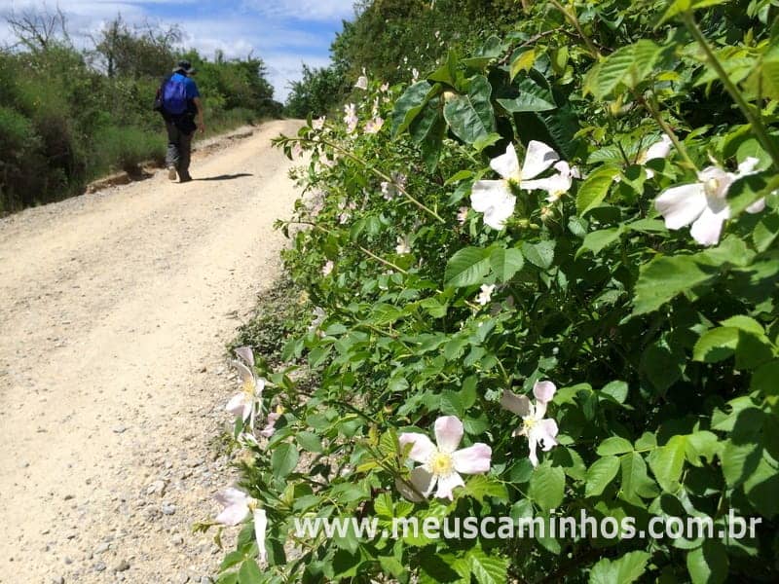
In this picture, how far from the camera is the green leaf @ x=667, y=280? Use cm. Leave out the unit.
41.0

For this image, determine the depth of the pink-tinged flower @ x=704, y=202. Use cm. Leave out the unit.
42.3

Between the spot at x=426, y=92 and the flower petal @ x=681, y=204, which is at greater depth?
spot at x=426, y=92

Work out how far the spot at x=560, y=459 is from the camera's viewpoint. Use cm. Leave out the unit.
45.5

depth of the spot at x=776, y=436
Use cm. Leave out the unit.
41.5

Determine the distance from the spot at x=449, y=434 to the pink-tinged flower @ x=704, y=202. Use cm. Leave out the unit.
17.0

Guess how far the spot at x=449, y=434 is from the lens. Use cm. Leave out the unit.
45.8

